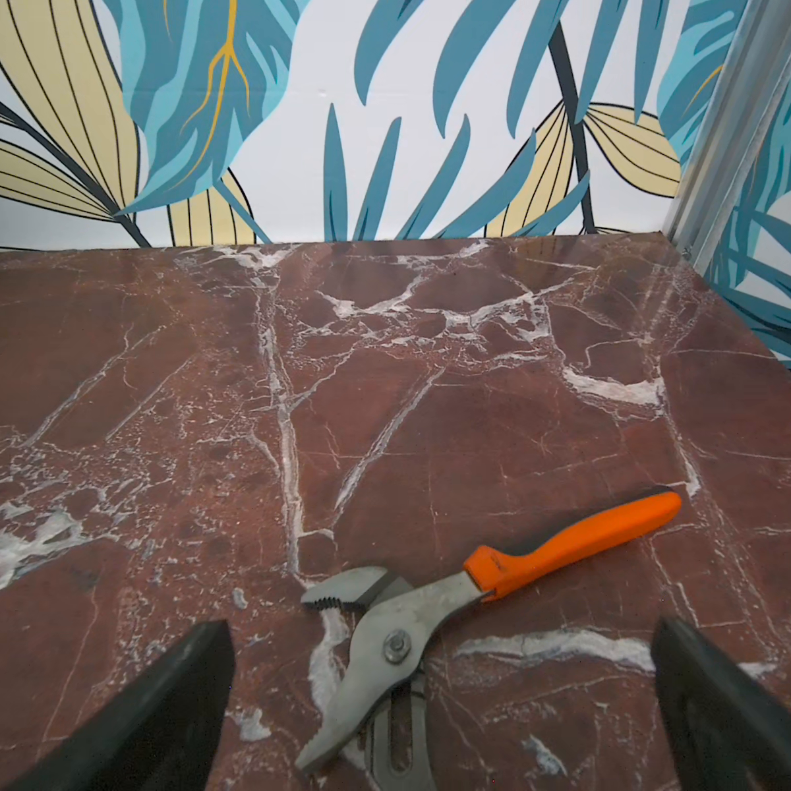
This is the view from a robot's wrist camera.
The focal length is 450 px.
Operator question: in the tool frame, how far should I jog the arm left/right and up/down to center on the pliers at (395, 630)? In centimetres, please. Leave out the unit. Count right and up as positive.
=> (-1.8, -6.8)
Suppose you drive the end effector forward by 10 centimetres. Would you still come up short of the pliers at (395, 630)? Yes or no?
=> No
